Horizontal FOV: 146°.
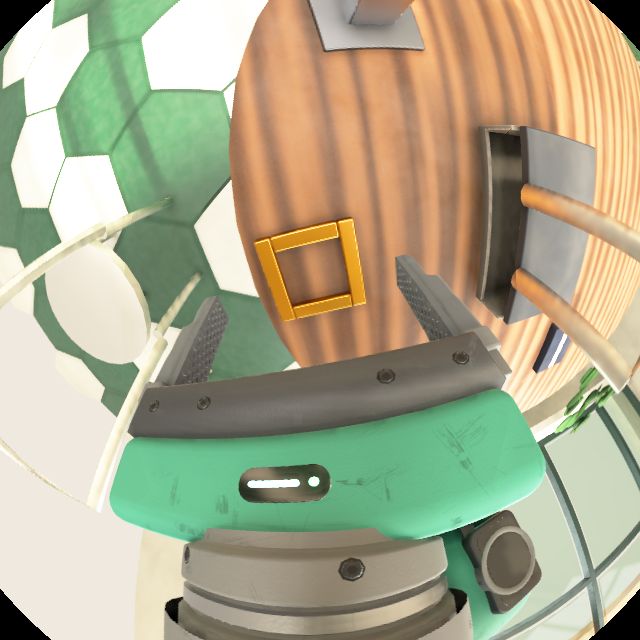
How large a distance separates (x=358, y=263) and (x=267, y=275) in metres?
0.085

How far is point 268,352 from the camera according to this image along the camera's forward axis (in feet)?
4.178

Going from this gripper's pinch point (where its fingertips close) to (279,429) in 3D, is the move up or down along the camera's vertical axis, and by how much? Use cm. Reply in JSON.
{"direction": "down", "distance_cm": 4.4}

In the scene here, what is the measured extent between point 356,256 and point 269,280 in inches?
3.31

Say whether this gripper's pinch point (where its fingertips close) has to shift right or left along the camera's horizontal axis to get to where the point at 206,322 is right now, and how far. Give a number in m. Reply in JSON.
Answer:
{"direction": "left", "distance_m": 0.055}

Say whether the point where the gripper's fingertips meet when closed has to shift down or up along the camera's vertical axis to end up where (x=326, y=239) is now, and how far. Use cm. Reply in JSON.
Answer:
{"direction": "up", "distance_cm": 5.2}

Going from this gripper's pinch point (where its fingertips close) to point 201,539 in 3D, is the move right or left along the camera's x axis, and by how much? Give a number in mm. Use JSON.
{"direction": "left", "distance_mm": 17}

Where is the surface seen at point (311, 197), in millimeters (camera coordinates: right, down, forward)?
(-7, -105, 198)

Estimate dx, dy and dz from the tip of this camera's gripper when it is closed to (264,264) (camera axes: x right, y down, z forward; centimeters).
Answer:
(-4.2, -3.1, 7.1)

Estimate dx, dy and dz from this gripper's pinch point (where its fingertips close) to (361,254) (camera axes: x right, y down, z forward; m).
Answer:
(0.048, -0.043, 0.081)

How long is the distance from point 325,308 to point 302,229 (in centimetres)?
8.4

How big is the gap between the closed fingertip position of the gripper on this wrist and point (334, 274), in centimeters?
9.7

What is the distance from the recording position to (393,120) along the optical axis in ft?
0.522

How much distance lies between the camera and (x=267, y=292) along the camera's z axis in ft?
0.826

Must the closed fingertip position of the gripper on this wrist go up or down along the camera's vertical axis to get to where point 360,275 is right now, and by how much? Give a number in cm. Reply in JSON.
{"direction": "up", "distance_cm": 2.3}

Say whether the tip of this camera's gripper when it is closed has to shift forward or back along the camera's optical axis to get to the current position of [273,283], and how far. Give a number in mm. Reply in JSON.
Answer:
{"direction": "forward", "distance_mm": 83}

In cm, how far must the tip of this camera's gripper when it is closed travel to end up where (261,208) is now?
10.0

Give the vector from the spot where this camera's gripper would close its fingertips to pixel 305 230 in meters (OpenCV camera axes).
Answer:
(-0.004, -0.058, 0.056)

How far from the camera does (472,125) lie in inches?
6.14

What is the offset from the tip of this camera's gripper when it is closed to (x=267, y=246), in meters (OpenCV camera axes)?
(-0.038, -0.046, 0.061)
